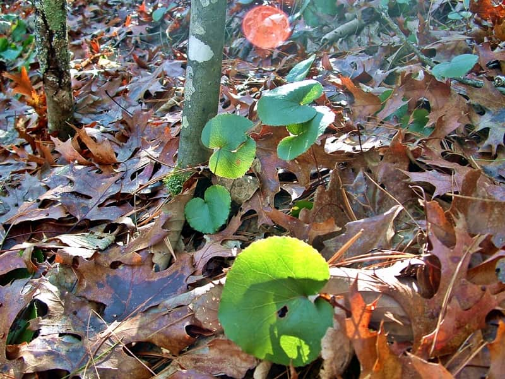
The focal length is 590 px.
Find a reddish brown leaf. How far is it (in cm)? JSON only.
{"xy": [130, 286], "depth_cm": 42.0}
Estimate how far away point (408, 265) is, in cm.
35.3
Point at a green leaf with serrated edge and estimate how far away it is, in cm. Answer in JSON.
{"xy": [276, 301], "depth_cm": 32.4}
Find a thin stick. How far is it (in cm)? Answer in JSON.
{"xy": [344, 247], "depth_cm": 36.3}
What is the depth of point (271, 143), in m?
0.482
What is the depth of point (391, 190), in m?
0.424
